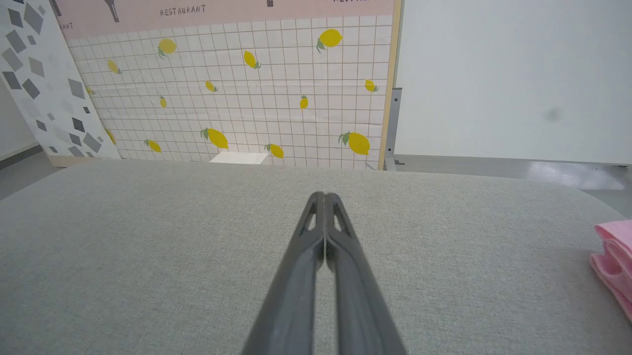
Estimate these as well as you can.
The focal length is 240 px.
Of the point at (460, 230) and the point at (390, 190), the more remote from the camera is the point at (390, 190).
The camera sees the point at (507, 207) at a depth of 32.5 cm.
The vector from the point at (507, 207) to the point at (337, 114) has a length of 63.5 cm.
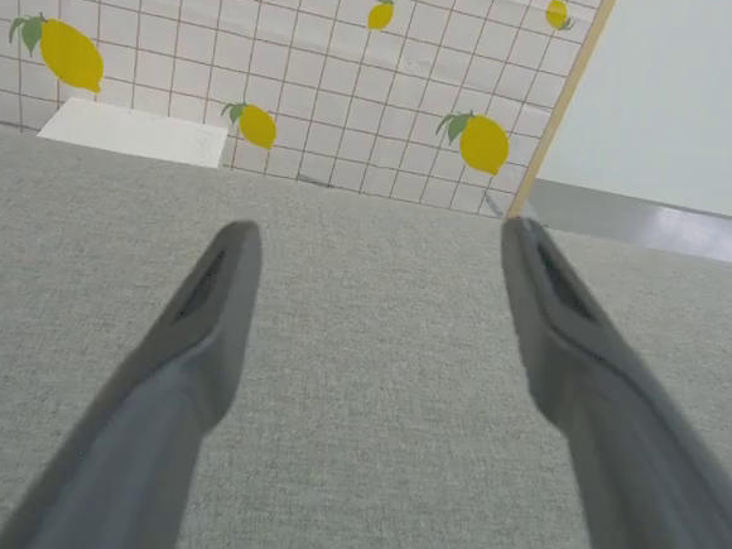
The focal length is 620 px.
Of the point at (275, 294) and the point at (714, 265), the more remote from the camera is the point at (714, 265).
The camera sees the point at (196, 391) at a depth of 8.3 cm.
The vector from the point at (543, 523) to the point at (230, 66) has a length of 72.1 cm.
